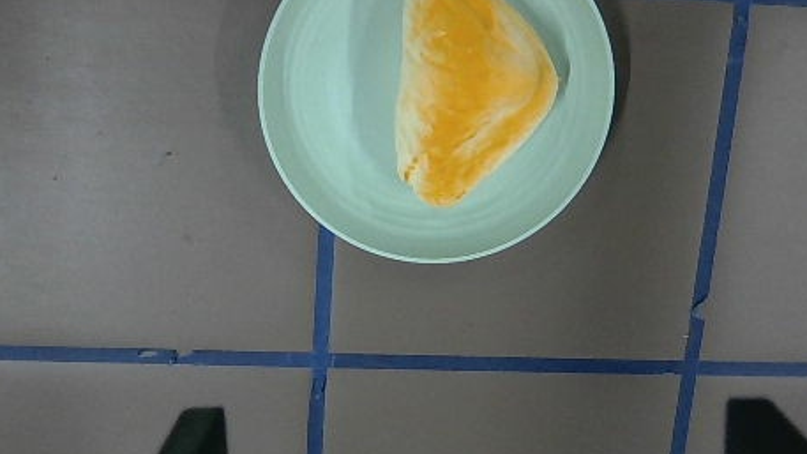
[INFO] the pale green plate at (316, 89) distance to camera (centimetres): 47
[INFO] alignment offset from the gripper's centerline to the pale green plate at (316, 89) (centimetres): 7 left, 4 up
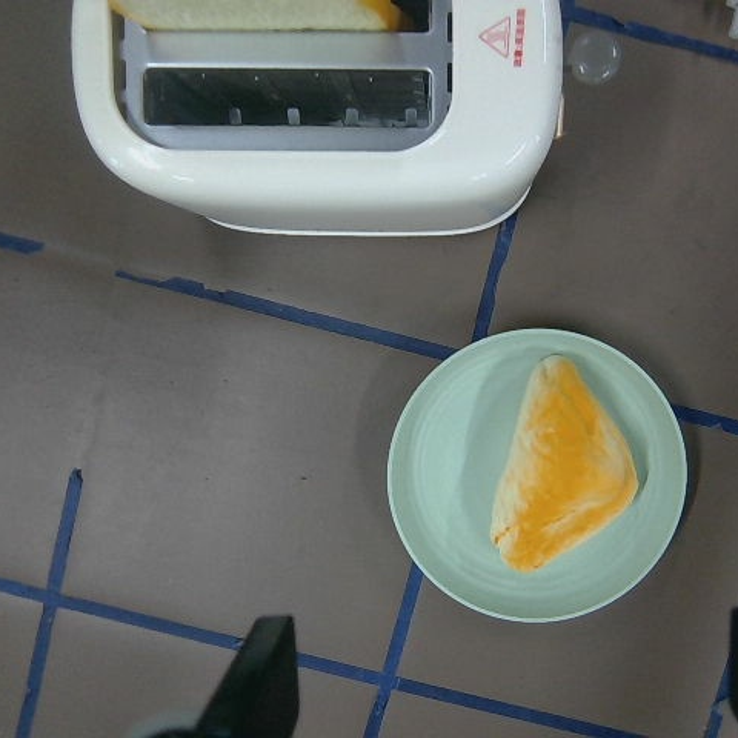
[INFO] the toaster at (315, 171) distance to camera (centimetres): 32
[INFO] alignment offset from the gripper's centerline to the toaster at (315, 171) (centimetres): 7 left, 13 up
